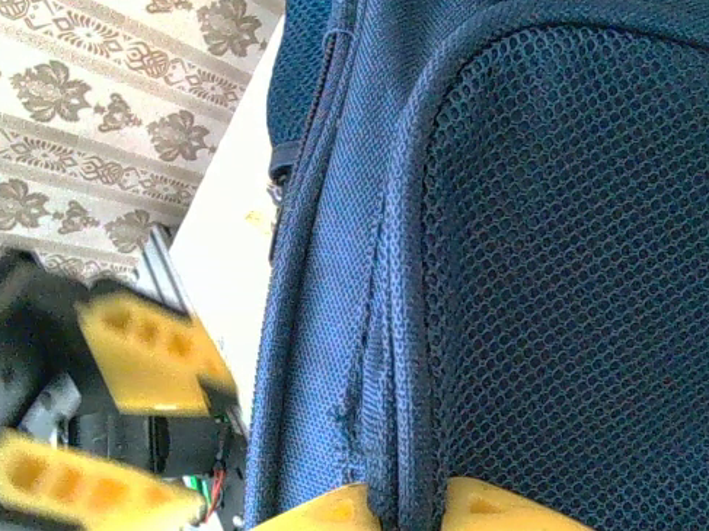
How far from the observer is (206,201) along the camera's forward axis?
66.9 centimetres

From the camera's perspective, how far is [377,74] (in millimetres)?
124

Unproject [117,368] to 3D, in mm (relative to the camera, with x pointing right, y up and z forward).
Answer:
(-91, -40, 223)

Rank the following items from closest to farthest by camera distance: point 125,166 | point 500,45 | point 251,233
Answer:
point 500,45 → point 251,233 → point 125,166

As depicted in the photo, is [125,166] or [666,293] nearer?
[666,293]

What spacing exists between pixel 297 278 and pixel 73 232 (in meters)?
0.691

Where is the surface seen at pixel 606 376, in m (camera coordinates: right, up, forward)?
(0.049, -0.022, 0.106)

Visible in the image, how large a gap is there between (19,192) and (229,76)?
269 mm

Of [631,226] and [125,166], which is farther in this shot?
[125,166]

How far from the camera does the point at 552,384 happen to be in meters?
0.104

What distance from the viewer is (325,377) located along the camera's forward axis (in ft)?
0.351

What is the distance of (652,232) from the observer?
109 mm

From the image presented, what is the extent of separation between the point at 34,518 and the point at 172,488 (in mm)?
40

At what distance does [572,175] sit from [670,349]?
40 mm

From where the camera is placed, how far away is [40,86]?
611 millimetres

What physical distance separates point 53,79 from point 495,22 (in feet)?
2.058

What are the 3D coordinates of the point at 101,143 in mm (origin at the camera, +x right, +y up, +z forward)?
(-286, 138, 672)

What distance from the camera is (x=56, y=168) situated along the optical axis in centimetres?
66.7

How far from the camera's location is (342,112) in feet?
0.411

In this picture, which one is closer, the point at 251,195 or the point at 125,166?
the point at 251,195

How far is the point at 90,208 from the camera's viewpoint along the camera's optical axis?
0.714 m

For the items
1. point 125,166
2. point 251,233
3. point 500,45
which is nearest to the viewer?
point 500,45

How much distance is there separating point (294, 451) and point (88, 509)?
0.104 meters
